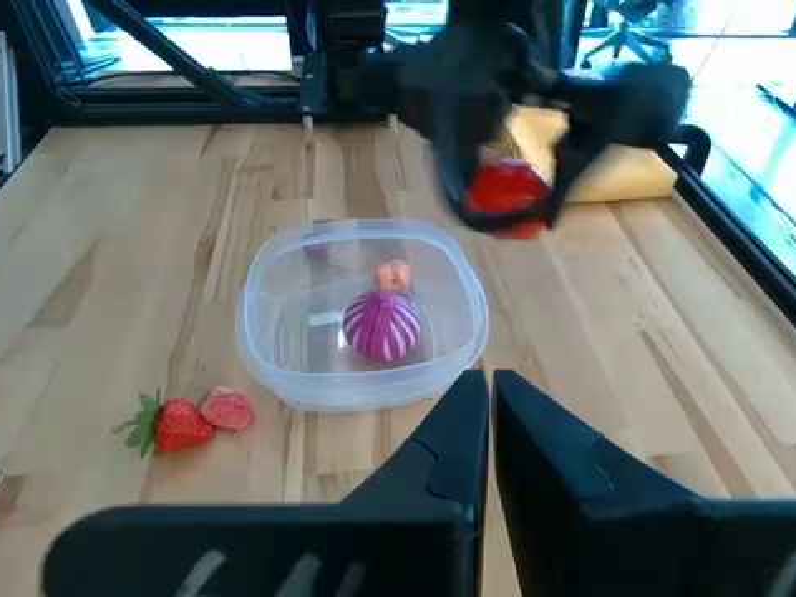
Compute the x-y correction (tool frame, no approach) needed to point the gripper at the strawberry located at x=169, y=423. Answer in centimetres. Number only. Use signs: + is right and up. (-18.0, -13.2)
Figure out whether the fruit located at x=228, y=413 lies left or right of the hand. left
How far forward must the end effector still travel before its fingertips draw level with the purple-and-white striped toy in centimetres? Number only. 26.2
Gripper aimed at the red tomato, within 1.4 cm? no
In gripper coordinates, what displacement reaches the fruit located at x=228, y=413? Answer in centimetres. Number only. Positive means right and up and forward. (-15.2, -13.7, 20.7)
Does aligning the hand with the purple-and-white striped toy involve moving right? no
